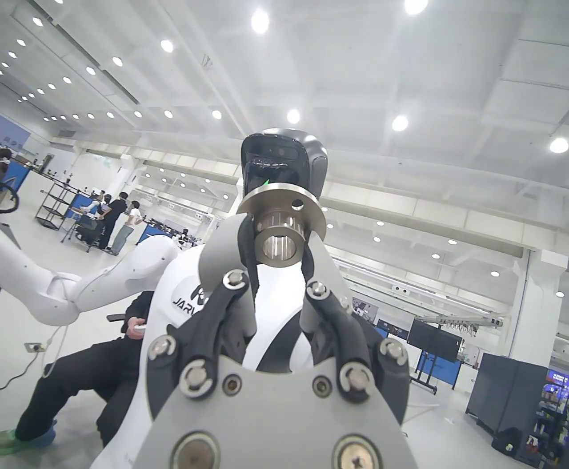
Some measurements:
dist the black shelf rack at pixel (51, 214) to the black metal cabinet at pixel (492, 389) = 921.7 cm
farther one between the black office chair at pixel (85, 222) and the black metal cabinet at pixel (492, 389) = the black office chair
